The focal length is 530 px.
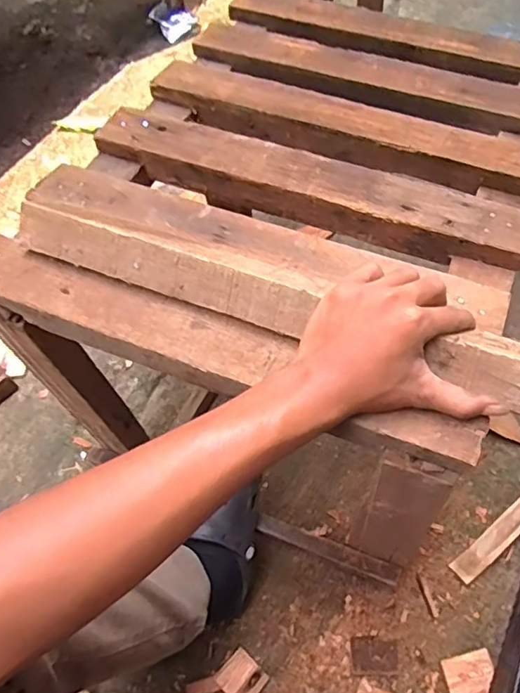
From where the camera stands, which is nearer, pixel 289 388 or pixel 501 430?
pixel 289 388

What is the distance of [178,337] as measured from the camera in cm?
43.8

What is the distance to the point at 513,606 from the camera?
26.58 inches

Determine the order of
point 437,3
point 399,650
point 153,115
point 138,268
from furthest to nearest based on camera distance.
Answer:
point 437,3, point 399,650, point 153,115, point 138,268

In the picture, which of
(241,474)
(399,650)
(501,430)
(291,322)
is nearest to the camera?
(241,474)

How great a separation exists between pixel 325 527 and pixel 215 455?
503mm

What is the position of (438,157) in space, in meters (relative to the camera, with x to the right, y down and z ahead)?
(0.186, -0.195, 0.543)

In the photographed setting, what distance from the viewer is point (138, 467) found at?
1.022ft

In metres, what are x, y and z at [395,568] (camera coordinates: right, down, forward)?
(0.168, 0.276, 0.638)

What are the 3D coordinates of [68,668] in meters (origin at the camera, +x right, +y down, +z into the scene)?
(-0.141, 0.241, 0.412)

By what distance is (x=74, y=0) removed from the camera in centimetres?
173.8

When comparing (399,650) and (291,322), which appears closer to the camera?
(291,322)

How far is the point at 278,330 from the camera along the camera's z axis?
1.371ft

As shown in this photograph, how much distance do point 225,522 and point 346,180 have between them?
0.405m

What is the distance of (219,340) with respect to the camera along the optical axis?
0.433 metres

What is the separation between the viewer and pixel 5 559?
0.267m

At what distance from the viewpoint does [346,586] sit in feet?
2.344

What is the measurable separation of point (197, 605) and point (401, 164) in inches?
20.25

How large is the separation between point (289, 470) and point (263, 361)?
449mm

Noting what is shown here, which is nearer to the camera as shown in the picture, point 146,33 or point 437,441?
point 437,441

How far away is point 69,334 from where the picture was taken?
0.469 metres

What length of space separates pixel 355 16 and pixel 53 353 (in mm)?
567

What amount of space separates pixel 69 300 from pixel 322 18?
521mm
